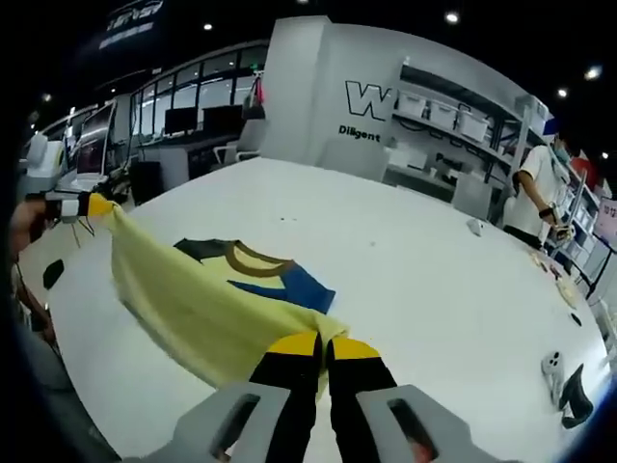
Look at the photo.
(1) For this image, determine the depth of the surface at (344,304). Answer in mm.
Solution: 310 millimeters
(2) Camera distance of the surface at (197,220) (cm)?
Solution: 44.4 centimeters
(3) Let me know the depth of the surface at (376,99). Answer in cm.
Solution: 203.6 centimeters
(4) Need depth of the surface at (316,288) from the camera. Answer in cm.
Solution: 32.3 centimeters
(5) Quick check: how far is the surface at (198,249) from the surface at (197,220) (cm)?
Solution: 13.3 centimeters
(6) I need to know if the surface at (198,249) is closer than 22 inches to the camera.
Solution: Yes
